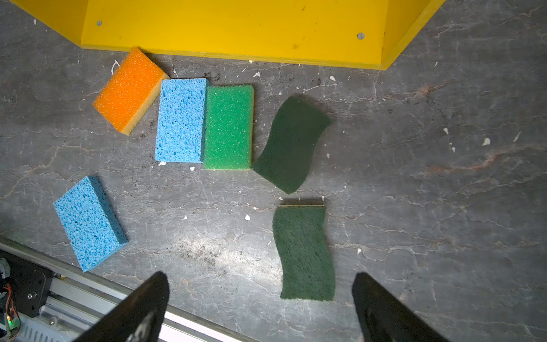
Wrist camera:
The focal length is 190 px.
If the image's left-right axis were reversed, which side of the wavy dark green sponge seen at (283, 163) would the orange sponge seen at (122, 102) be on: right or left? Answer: right
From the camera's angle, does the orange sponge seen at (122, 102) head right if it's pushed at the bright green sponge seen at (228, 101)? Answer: yes
